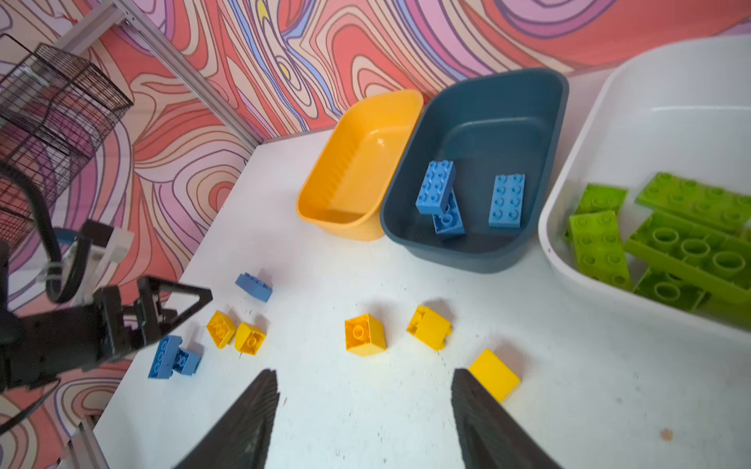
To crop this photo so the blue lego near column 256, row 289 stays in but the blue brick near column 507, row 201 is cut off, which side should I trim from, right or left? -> right
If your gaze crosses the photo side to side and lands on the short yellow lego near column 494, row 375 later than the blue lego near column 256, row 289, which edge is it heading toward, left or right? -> right
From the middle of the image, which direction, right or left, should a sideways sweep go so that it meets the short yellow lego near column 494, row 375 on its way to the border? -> right
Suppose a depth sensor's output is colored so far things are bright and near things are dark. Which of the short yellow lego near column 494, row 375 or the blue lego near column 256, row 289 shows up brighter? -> the blue lego
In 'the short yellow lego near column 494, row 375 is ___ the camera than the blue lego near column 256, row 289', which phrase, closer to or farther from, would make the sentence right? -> closer to
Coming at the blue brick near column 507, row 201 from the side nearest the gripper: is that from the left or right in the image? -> left
